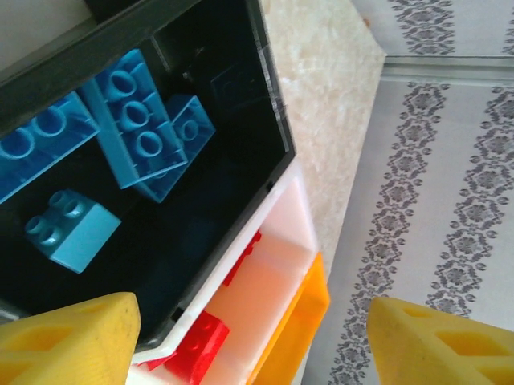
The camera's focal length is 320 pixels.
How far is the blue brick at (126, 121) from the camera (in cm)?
16.2
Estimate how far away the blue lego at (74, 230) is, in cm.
16.2
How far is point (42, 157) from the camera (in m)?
0.138
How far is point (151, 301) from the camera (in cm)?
15.8
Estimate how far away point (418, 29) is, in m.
0.468
